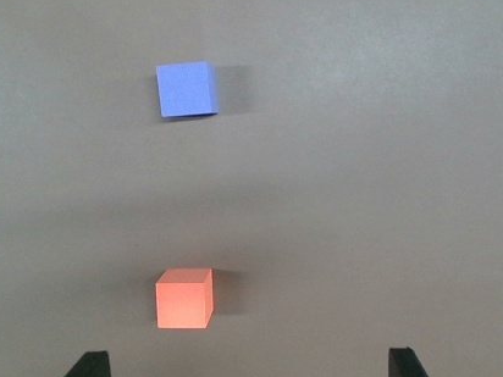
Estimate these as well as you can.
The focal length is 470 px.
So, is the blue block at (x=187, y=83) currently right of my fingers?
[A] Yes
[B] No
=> [B]
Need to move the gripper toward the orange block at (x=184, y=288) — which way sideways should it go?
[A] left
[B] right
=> [A]
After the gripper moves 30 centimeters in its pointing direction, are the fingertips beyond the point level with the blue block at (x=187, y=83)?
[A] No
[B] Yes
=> [A]
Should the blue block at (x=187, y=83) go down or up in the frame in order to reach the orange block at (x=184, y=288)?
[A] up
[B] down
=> [B]
